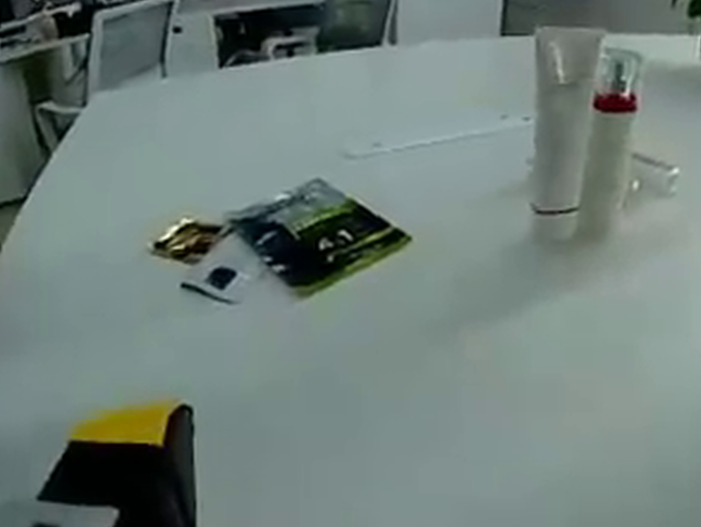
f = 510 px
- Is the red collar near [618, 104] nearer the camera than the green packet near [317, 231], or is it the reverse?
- The closer one is the red collar.
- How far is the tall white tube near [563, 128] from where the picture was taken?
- It's 351 millimeters away.
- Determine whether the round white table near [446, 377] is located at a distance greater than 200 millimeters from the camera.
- Yes
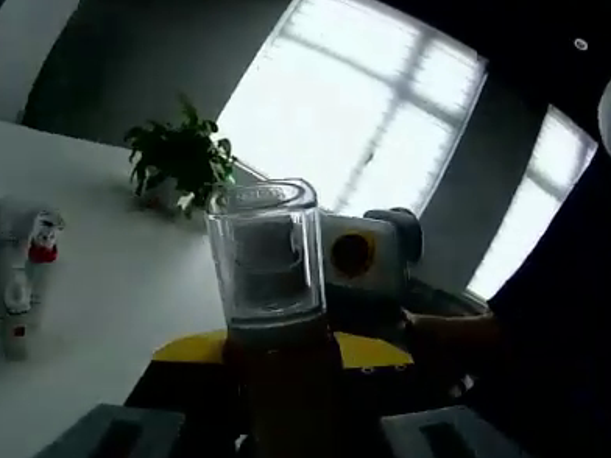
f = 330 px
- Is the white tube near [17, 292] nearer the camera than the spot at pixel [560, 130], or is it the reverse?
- The closer one is the white tube near [17, 292].
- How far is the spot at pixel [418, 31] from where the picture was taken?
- It's 2252 millimeters away.
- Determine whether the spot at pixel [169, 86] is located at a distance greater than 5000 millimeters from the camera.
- No
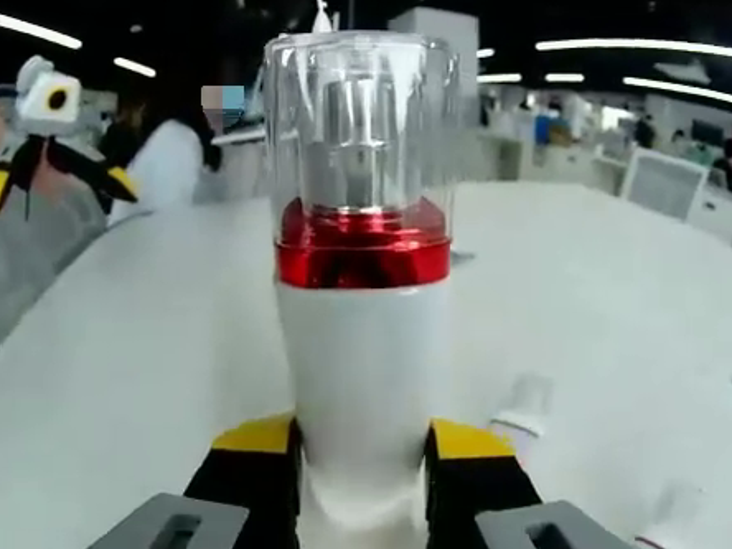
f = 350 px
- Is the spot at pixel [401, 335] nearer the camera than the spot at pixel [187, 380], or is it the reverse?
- The closer one is the spot at pixel [401, 335].
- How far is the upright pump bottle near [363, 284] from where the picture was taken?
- It's 67 millimeters away.
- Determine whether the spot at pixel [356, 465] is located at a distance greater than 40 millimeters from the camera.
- Yes
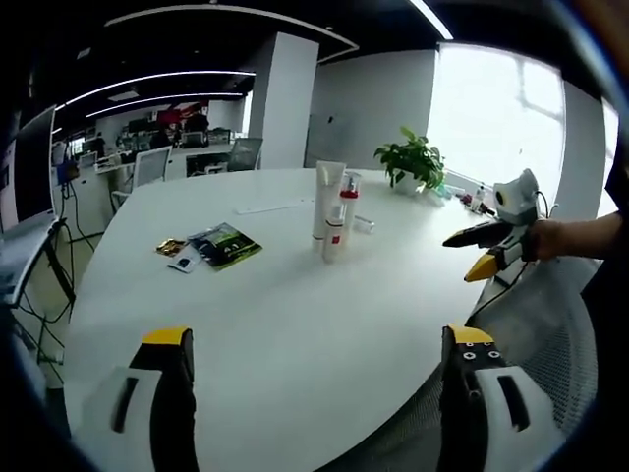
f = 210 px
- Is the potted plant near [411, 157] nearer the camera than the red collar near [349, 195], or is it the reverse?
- The closer one is the red collar.
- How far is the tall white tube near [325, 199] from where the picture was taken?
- It's 386 millimeters away.
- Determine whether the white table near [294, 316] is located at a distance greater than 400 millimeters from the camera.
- No
